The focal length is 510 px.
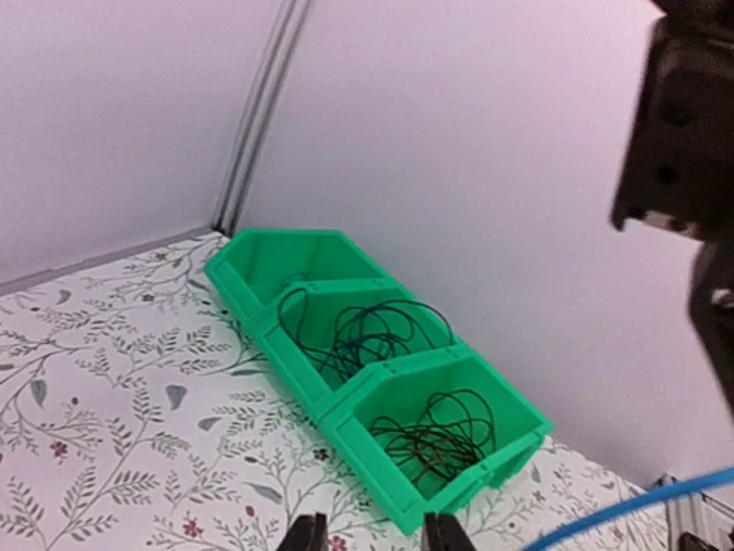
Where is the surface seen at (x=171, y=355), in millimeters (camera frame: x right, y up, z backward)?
(-182, -74, -447)

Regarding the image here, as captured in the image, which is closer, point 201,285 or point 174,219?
point 201,285

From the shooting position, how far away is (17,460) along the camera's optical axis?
28.0 cm

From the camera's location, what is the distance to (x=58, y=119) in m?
0.413

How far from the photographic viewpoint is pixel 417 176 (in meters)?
0.624

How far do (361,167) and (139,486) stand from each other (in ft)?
1.545

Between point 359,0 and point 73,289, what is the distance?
19.20 inches

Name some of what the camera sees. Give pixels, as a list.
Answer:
- blue cable (642, 499)

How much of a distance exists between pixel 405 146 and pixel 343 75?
12.9cm

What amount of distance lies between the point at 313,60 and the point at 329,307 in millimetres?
349

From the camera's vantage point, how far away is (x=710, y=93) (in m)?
0.078

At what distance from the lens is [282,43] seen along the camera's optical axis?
629 millimetres

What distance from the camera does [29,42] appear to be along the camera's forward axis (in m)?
0.339

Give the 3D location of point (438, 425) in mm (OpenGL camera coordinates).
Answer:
(71, -149, -488)

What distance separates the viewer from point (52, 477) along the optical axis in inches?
11.22

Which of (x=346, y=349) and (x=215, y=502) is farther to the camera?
(x=346, y=349)

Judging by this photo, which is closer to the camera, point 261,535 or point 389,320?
point 261,535

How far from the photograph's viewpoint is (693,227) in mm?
110
